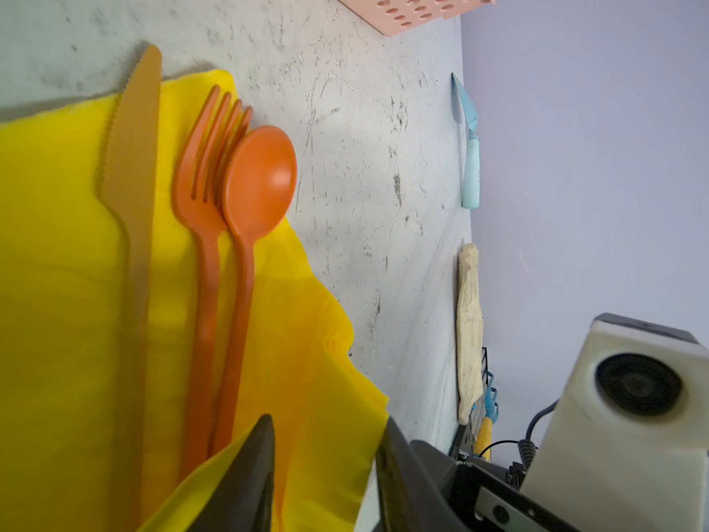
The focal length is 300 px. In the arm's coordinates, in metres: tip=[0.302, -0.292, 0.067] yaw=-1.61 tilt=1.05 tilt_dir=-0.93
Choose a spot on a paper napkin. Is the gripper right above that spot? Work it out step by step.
Paper napkin: at (27, 276)
Going straight down, the gripper lands at: (326, 434)
Error right in the image ≈ -0.063 m
Error up in the image ≈ 0.046 m
Image right, in the arm's axes = (cos(yaw), sin(yaw)) = (cos(-1.61), sin(-1.61)) = (-0.039, -0.999)
Image up, in the arm's axes = (-sin(yaw), cos(yaw)) = (0.999, -0.039)
Move = error right · image right + error up · image up = -0.063 · (-0.039, -0.999) + 0.046 · (0.999, -0.039) = (0.048, 0.061) m
Goal = tip + move = (0.302, -0.292) + (0.048, 0.061) = (0.350, -0.231) m
Length of the move = √(0.048² + 0.061²) = 0.078 m
Lined up (within 0.02 m)? 0.078 ≥ 0.02, so no
